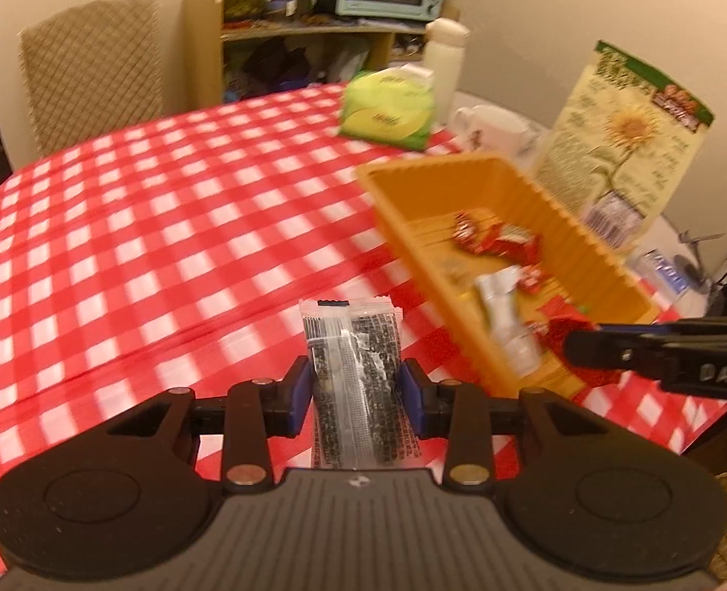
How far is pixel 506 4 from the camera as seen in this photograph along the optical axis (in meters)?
0.941

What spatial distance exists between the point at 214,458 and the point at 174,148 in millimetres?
430

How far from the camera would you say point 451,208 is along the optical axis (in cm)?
43.0

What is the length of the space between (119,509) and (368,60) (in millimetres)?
1416

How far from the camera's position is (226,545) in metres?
0.044

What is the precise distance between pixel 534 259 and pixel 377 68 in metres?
1.103

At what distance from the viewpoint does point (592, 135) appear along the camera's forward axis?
0.411 metres

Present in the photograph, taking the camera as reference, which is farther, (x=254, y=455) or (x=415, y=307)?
(x=415, y=307)

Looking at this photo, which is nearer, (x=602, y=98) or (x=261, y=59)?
(x=602, y=98)

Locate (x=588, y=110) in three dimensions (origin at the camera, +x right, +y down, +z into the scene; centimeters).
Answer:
(30.6, -24.4, 40.3)

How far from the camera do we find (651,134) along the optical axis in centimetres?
35.3

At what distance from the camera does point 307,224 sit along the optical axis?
39.3 cm

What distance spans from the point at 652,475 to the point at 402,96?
1.742 ft

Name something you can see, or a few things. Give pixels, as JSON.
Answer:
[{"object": "clear black-speckled packet", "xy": [353, 359]}]

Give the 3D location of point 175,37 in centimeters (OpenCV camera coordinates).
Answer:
(-63.8, -86.3, 95.0)

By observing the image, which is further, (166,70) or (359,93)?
(166,70)

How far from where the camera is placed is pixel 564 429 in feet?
0.261

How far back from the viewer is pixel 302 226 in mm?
388
